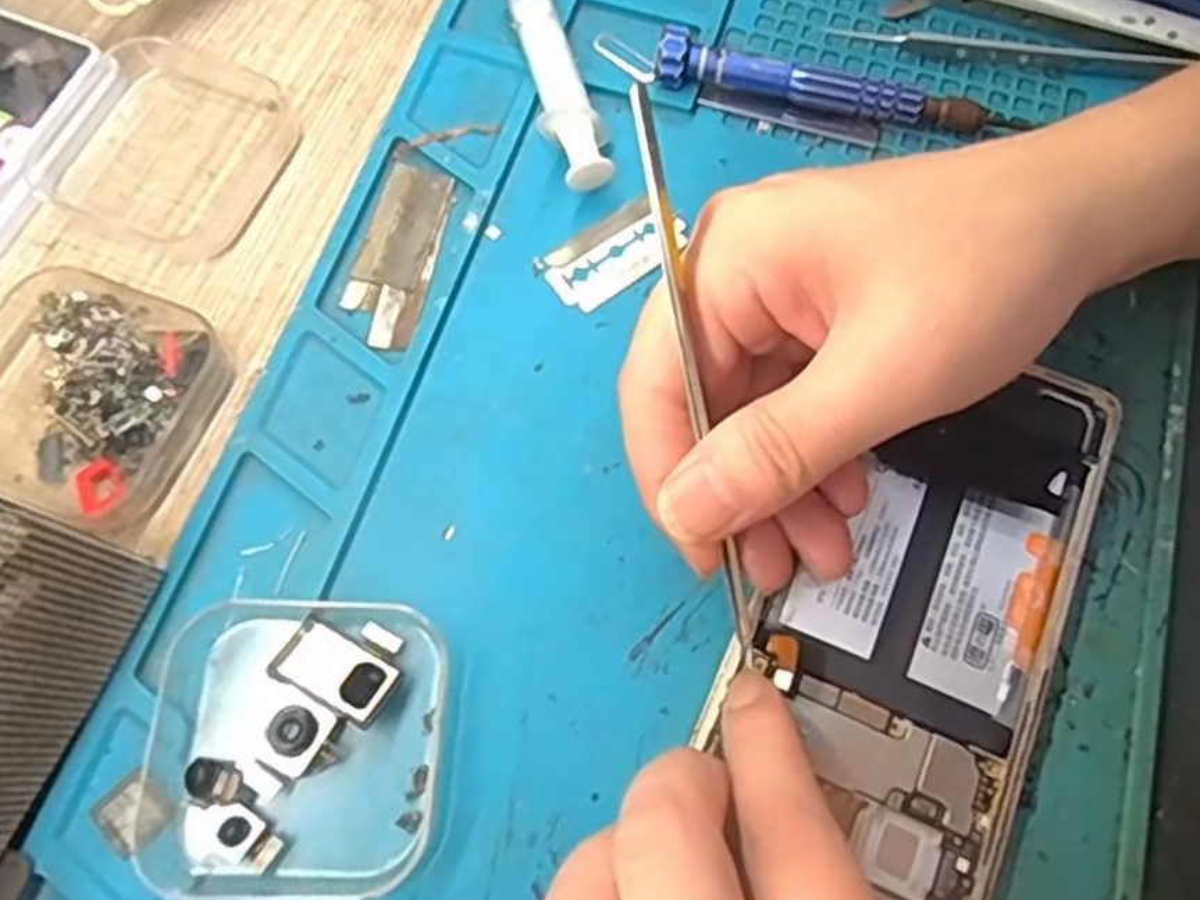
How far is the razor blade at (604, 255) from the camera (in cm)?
27.5
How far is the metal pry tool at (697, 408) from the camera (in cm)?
20.8
